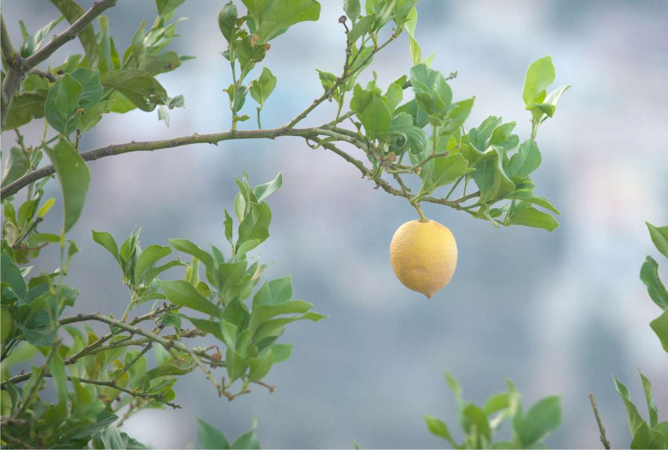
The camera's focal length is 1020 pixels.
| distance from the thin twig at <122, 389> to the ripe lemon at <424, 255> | 338 millimetres |
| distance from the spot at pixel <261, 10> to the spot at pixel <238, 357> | 357 millimetres |
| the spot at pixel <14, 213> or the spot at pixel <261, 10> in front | the spot at pixel <261, 10> |
